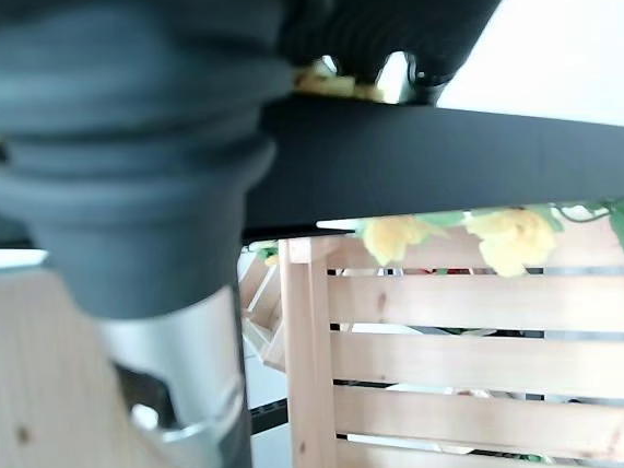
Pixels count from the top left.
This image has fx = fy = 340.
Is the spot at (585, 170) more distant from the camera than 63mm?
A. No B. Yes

B

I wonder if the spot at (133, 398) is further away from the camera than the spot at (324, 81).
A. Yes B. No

B

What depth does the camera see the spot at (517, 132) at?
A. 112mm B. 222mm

A

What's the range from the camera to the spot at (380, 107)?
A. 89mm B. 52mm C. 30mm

A

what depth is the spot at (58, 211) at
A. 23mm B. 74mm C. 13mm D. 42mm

D

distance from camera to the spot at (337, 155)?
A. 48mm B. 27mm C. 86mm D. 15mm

C

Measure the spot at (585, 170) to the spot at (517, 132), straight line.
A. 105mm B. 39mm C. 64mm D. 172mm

B

